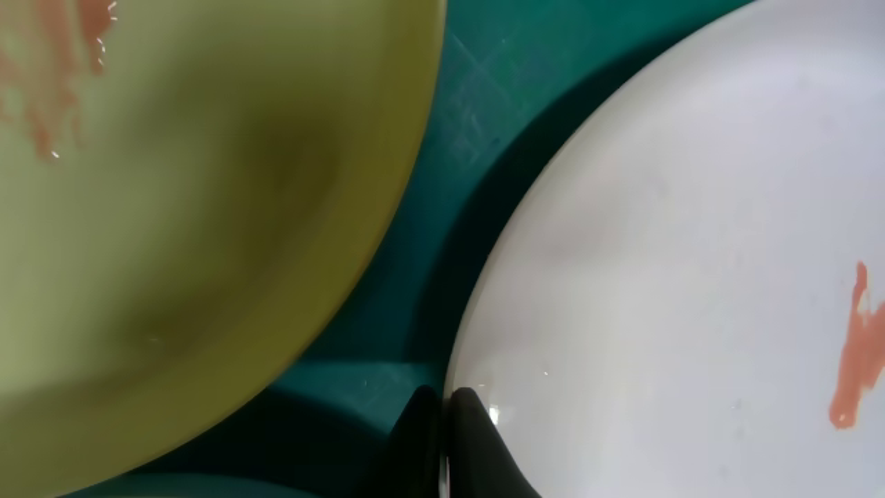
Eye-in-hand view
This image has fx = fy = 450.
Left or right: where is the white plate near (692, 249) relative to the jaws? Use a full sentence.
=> Compared with the jaws, the white plate near (692, 249) is off to the right.
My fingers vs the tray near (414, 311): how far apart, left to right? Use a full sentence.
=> The left/right gap between the gripper fingers and the tray near (414, 311) measures 0.6 cm to the left.
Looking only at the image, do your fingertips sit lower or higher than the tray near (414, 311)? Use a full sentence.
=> The fingertips are lower in the image.
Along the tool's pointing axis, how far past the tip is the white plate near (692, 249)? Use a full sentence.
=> The approach-axis offset between the TCP and the white plate near (692, 249) is 2.9 cm.
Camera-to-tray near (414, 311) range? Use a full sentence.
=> As far as I can tell, the tray near (414, 311) is 10.5 cm from the camera.
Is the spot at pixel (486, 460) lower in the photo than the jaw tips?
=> Yes.
